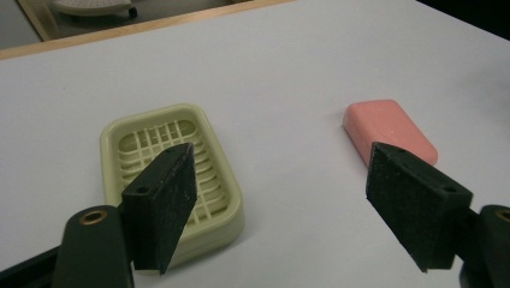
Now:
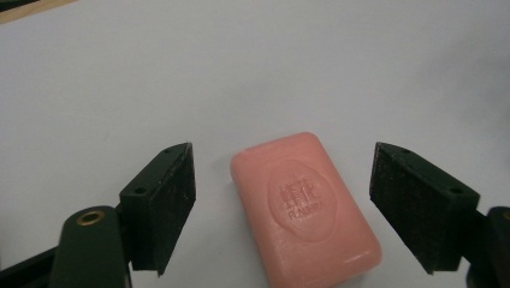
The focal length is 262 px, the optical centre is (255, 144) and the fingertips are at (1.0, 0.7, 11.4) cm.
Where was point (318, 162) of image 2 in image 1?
[399, 114]
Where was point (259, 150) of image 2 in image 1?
[365, 104]
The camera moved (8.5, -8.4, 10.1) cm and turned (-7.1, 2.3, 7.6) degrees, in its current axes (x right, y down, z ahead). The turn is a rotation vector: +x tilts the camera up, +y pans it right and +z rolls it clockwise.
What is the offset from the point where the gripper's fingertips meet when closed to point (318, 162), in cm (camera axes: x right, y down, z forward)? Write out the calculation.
In image 1: (399, 114)
Lens distortion: small
Corrected for the turn = (399, 114) rotated by (7.1, -2.3, -7.6) degrees = (382, 63)
Disparity in y = 63 - 162 = -99 px
Pixels from centre = 63 - 144 = -81 px
Depth = (focal length × move down - pixels from centre × move ahead) / disparity = (262 × (-8.4) - (-81) × 10.1) / (-99) = (-2200.8 - (-818.1)) / (-99) = -1382.7 / (-99) = 14.0 cm
Right of the camera = (x - centre x) × depth / focal length = (318 - 255) × 14.0 / 262 = 3.4 cm
Down from the camera = (y - centre y) × depth / focal length = (162 - 144) × 14.0 / 262 = 1.0 cm
From the fingertips = (right, down, depth) - fingertips = (3.4, 1.0, 14.0) - (1.0, 0.7, 11.4) = (2.4, 0.3, 2.6) cm
Between the fingers? no
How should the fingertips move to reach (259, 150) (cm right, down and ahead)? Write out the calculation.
In image 1: (365, 104)
Lens distortion: small
Corrected for the turn = (365, 104) rotated by (7.1, -2.3, -7.6) degrees = (347, 57)
Disparity in y = 57 - 150 = -93 px
Pixels from centre = 57 - 144 = -87 px
Depth = (focal length × move down - pixels from centre × move ahead) / disparity = (262 × (-8.4) - (-87) × 10.1) / (-93) = (-2200.8 - (-878.7)) / (-93) = -1322.1 / (-93) = 14.2 cm
Right of the camera = (x - centre x) × depth / focal length = (259 - 255) × 14.2 / 262 = 0.2 cm
Down from the camera = (y - centre y) × depth / focal length = (150 - 144) × 14.2 / 262 = 0.3 cm
From the fingertips = (right, down, depth) - fingertips = (0.2, 0.3, 14.2) - (1.0, 0.7, 11.4) = (-0.8, -0.4, 2.8) cm
Between the fingers? no
